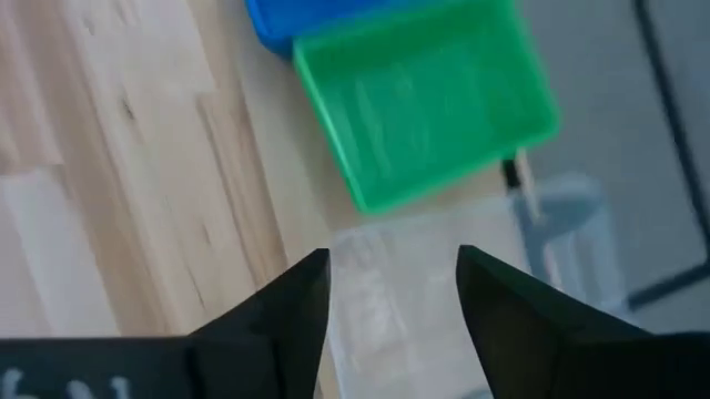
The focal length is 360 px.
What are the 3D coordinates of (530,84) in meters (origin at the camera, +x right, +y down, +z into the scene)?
(0.123, -0.084, 0.258)

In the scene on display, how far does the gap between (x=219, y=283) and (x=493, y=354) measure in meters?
0.28

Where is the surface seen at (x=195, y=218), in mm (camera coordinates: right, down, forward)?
(-138, 14, 307)

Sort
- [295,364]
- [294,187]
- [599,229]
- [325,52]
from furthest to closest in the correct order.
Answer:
[599,229]
[294,187]
[325,52]
[295,364]

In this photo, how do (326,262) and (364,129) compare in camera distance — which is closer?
(326,262)

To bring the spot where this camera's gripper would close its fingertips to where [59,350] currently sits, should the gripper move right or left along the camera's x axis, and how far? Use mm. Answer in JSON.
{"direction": "left", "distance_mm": 41}

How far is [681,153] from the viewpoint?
1.35 m

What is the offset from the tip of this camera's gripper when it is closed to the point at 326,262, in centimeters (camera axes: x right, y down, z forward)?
(-1.9, -0.2, -1.2)

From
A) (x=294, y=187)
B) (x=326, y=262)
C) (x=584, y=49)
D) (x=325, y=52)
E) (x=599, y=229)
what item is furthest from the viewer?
(x=584, y=49)

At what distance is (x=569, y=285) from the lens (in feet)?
1.13

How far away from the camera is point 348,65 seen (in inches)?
9.83

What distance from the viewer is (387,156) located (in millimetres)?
256

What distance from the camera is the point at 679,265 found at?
1353 mm

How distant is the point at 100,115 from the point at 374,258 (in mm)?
251

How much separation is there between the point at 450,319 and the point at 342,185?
0.15 m

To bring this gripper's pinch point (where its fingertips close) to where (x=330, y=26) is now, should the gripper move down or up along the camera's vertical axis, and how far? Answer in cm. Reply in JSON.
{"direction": "up", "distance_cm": 12.5}

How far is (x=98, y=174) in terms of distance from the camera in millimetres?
291

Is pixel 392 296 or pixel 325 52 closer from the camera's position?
pixel 325 52

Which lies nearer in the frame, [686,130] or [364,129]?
[364,129]

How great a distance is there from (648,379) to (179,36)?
361 millimetres

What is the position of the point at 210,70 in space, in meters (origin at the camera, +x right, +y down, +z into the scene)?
(-0.128, -0.113, 0.311)

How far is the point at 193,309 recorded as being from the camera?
0.31 metres

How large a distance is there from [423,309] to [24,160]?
0.34 meters

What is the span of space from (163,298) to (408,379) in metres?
0.21

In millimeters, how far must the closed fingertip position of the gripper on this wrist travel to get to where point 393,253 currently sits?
192

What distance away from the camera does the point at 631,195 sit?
51.05 inches

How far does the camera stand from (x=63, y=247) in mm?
286
